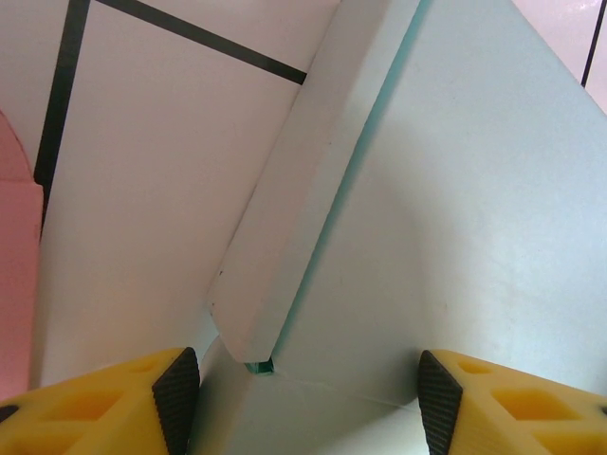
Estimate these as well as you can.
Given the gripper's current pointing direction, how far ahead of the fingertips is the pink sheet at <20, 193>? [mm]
7 millimetres
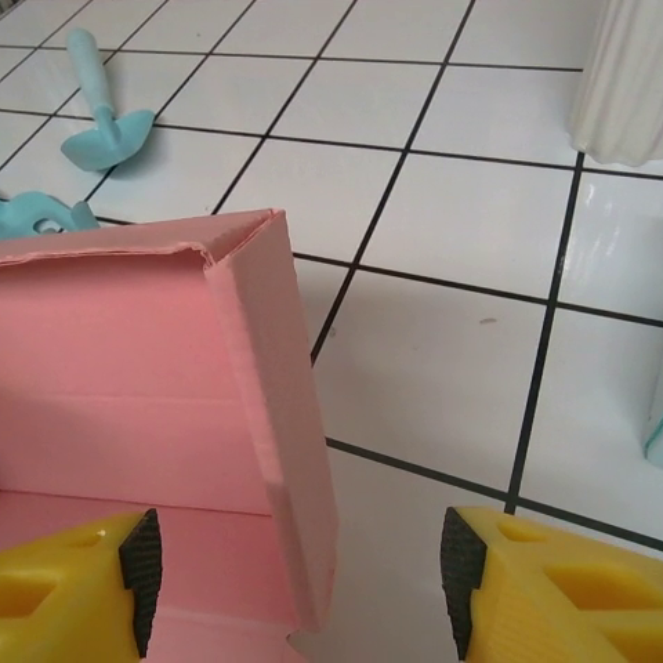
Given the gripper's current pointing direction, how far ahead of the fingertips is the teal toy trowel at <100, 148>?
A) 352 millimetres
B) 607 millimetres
A)
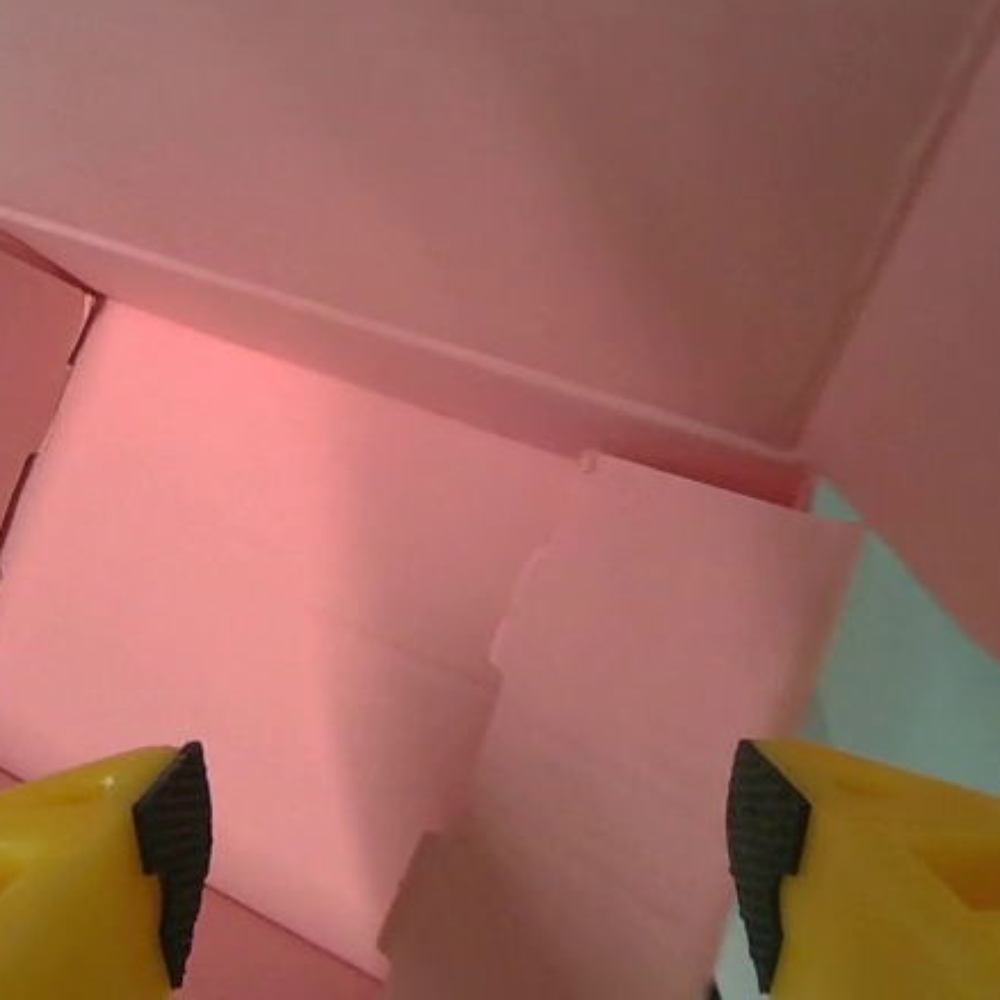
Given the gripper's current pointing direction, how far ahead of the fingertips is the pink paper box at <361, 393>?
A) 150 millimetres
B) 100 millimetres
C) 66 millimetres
B)
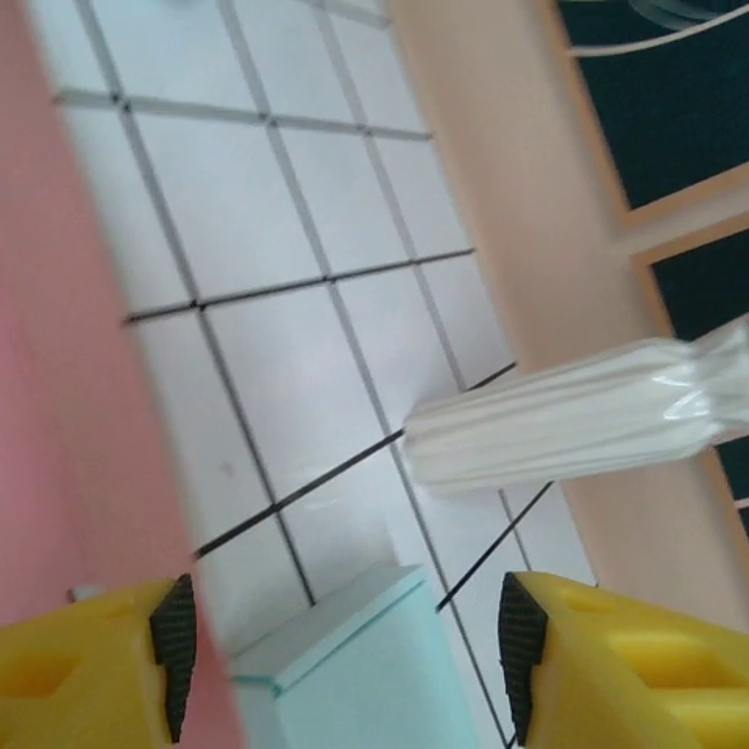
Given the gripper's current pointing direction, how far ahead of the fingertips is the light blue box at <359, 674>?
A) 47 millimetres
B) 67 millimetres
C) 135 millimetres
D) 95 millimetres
D)
